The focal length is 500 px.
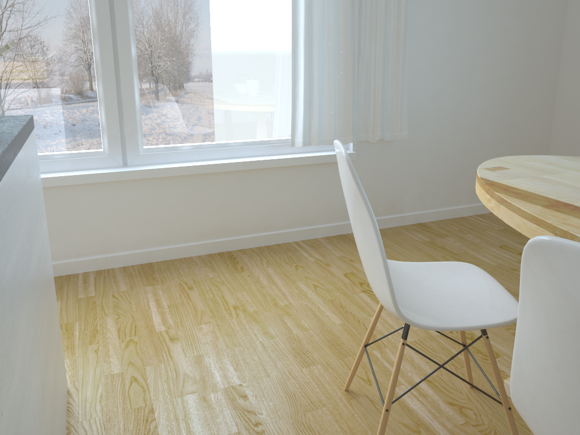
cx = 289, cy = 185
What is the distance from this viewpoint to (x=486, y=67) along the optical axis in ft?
11.2

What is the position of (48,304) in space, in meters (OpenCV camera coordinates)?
(-0.68, 0.33, 1.41)

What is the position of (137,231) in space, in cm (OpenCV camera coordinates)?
(-84, 25, 276)

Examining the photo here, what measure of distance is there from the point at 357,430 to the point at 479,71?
2.62 m

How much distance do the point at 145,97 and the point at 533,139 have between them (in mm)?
2786

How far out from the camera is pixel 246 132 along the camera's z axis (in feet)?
9.72

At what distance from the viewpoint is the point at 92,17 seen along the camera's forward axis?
2.50m

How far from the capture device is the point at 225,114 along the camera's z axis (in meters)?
2.89

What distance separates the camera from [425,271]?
5.20 feet

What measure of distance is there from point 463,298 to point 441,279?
0.39 ft

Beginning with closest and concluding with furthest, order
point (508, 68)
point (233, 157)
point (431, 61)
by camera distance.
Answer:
point (233, 157) → point (431, 61) → point (508, 68)

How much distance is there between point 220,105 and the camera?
2868 millimetres

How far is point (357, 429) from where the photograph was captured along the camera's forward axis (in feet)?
5.10

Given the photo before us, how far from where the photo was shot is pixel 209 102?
284 cm

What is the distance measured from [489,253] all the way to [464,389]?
1.37m

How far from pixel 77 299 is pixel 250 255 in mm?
949

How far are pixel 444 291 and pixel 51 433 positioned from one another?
1.10 metres

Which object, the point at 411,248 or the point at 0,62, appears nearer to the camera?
the point at 0,62

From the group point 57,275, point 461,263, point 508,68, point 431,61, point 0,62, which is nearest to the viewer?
point 461,263

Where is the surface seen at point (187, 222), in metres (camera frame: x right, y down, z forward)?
(-0.58, 0.21, 2.86)

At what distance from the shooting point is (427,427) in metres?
1.56

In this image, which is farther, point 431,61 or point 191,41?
point 431,61

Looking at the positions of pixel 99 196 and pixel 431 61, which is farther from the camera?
pixel 431 61
